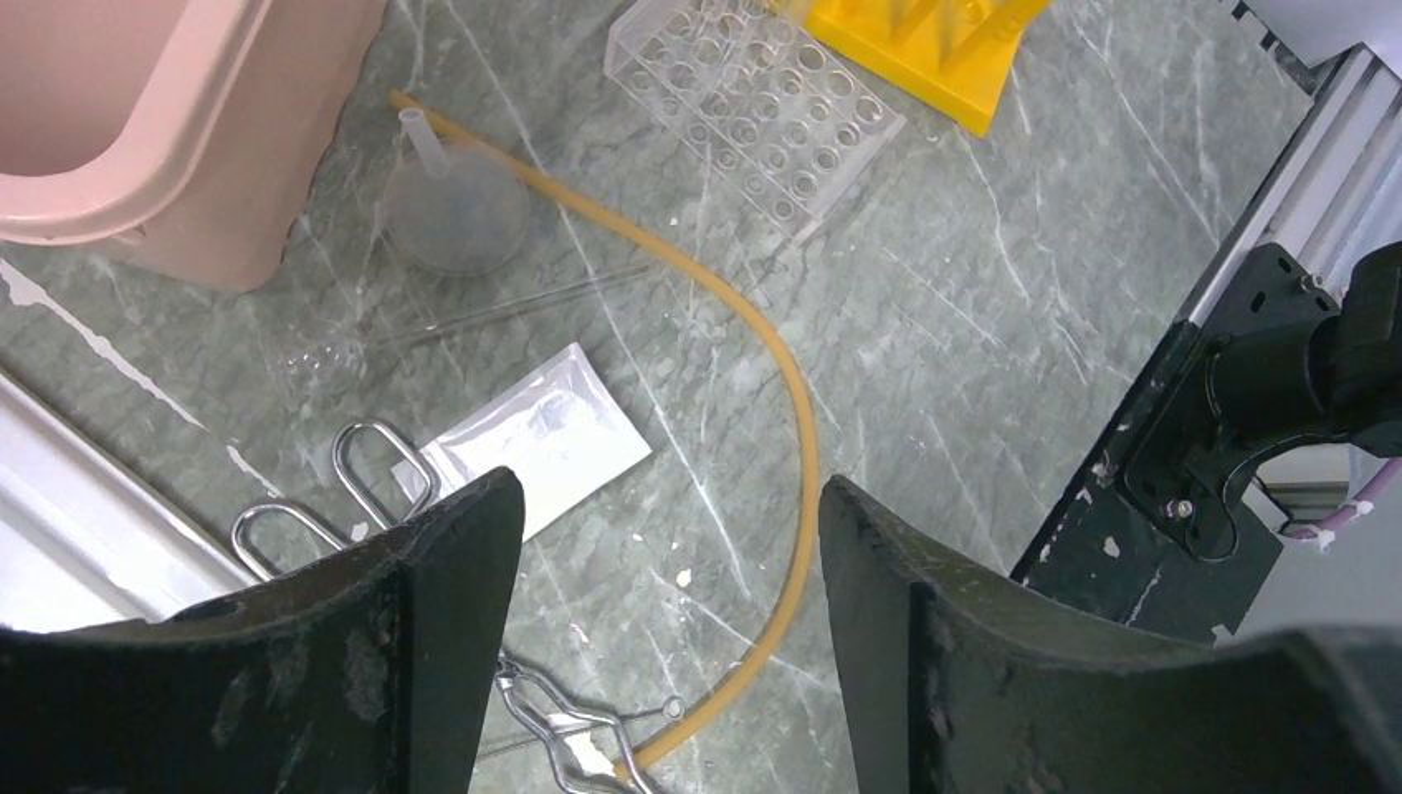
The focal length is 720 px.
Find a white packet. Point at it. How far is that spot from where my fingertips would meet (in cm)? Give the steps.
Where the fingertips would meet: at (669, 485), depth ≈ 14.9 cm
White packet: at (553, 430), depth ≈ 31.1 cm
Ahead = object depth - fingertip depth = 31.1 - 14.9 = 16.2 cm
Right of the fingertips ≈ -5.8 cm
Down from the fingertips ≈ -0.5 cm
Total distance = √(ahead² + right² + down²) = √(16.2² + (-5.8)² + (-0.5)²) = 17.2 cm
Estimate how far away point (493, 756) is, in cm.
29.7
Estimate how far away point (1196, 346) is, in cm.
41.2
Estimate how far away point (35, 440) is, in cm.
26.5
